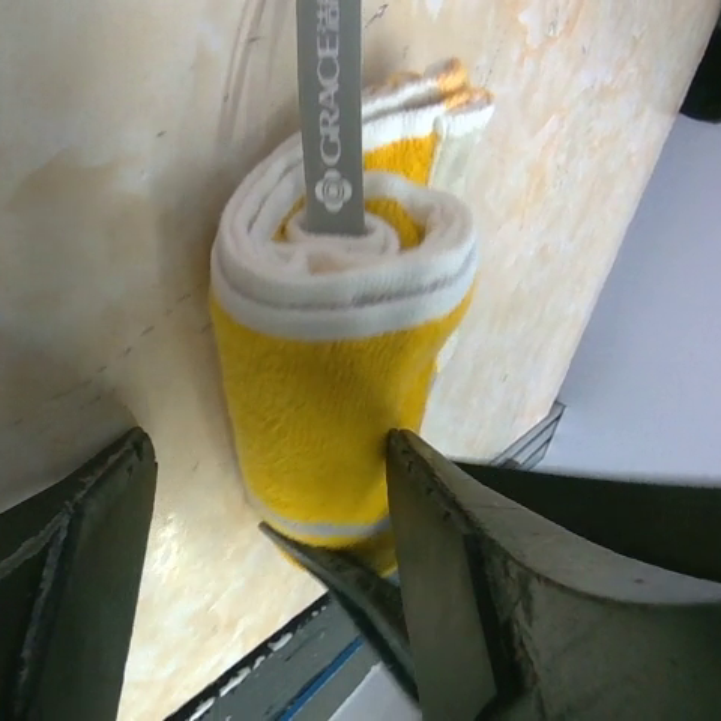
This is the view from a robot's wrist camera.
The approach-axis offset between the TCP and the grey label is 1.3 in.
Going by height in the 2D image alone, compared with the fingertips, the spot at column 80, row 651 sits lower.
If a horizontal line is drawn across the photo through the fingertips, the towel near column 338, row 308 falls above it.
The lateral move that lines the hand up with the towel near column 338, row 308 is 0.5 in right.
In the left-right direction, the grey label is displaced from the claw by 0.3 in right.
